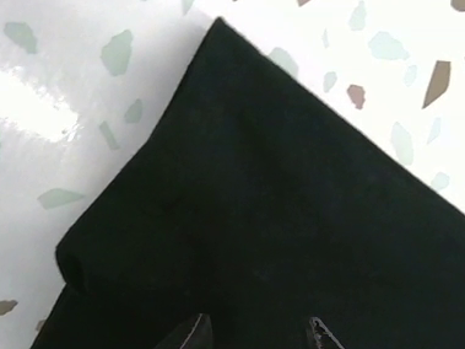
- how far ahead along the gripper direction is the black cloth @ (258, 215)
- 56 millimeters forward.
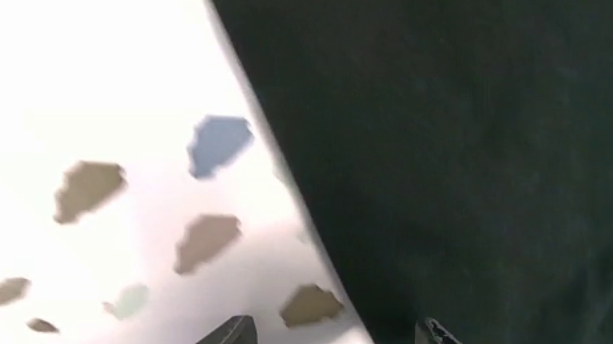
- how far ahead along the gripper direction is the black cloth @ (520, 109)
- 50 millimeters forward.
